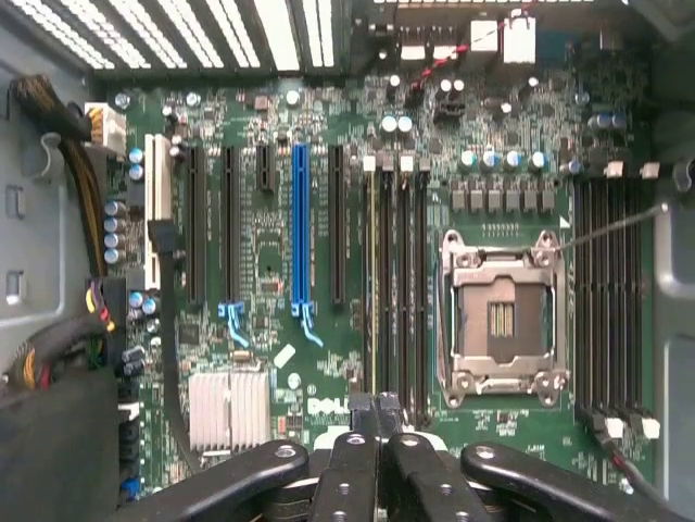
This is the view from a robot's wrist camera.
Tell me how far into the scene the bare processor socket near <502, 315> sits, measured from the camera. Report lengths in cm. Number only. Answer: 24.8
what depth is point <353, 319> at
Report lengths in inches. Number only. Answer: 9.8
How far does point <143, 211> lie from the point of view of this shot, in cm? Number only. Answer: 25.0
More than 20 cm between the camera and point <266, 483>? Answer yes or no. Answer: no
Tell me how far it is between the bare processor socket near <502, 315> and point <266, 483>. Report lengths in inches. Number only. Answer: 7.5
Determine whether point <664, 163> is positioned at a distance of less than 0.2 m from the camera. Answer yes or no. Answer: no
